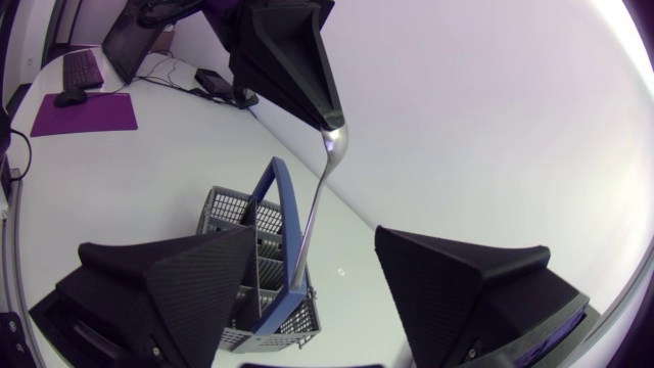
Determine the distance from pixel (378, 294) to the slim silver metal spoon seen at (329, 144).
roughly 49.3 cm
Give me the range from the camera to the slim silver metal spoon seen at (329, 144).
roughly 13.6 cm
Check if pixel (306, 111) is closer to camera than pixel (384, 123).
yes
